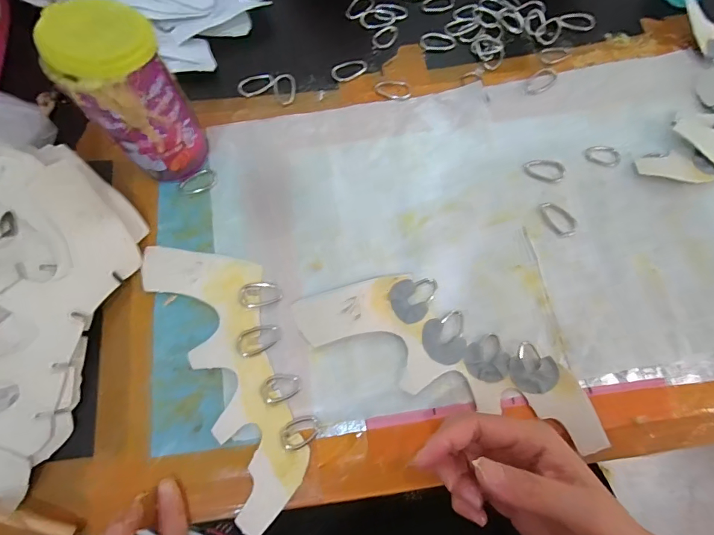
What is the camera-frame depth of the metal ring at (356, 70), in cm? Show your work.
Edges: (332, 77), (367, 63)
Actual span across the line of sight ≈ 3.6 cm
Apparent span = √((367 - 332)² + (77 - 63)²) = 38 px
Focal length ≈ 420 px
Distance = focal length · actual span / apparent span = 420 · 3.6 / 38 = 39.8 cm
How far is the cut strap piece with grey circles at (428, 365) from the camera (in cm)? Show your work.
Edges: (302, 299), (608, 448)
Actual span across the line of sight ≈ 25.5 cm
Apparent span = √((608 - 302)² + (448 - 299)²) = 340 px
Distance = focal length · actual span / apparent span = 420 · 25.5 / 340 = 31.5 cm
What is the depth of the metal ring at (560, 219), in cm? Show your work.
Edges: (542, 203), (573, 234)
Actual span across the line of sight ≈ 3.7 cm
Apparent span = √((573 - 542)² + (234 - 203)²) = 44 px
Distance = focal length · actual span / apparent span = 420 · 3.7 / 44 = 35.3 cm
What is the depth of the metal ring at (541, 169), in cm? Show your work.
Edges: (522, 165), (564, 174)
Actual span across the line of sight ≈ 3.7 cm
Apparent span = √((564 - 522)² + (174 - 165)²) = 43 px
Distance = focal length · actual span / apparent span = 420 · 3.7 / 43 = 36.1 cm
